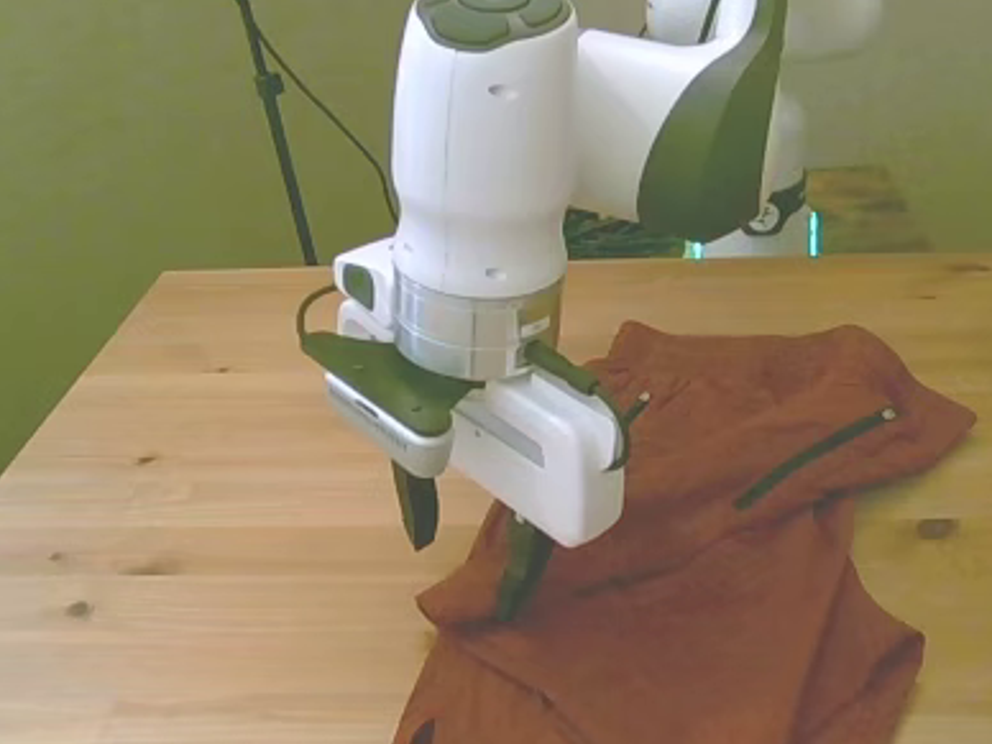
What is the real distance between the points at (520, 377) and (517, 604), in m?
0.162
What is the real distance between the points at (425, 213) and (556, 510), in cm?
16.0
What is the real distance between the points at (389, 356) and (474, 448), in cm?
7.8
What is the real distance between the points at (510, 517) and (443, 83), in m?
0.240
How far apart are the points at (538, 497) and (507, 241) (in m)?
0.134
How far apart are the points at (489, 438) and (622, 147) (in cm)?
16.5
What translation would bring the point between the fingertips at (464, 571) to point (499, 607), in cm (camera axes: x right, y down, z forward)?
2.6, 1.2, -3.8
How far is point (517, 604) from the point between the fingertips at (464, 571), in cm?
4.9
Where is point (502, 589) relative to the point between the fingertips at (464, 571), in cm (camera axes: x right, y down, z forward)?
2.9, -0.1, -4.6
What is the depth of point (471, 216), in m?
0.452
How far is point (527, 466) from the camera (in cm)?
51.0
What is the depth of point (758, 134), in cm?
49.6
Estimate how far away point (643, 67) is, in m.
0.505
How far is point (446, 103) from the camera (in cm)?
43.0
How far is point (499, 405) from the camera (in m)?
0.510
